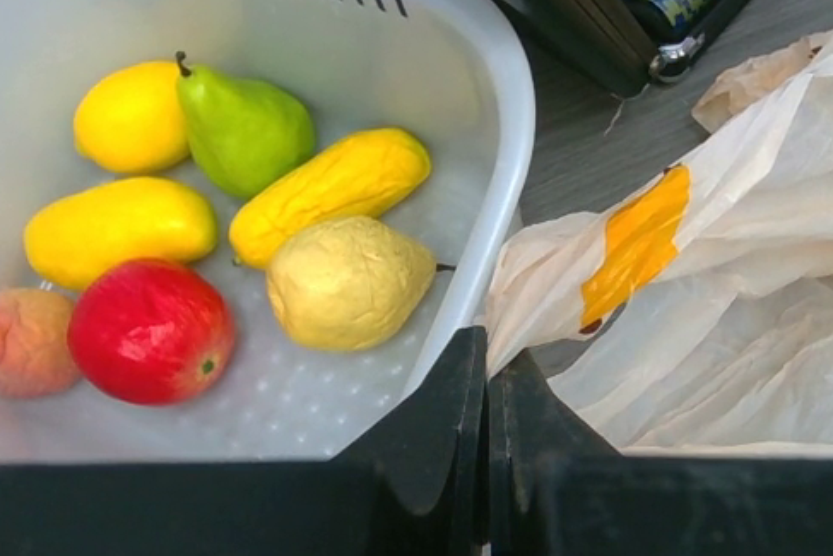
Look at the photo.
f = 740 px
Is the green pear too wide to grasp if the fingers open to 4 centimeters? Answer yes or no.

yes

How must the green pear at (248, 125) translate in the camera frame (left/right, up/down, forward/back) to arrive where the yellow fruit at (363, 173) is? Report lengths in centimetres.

6.3 centimeters to the right / 2.6 centimeters down / 0.3 centimeters forward

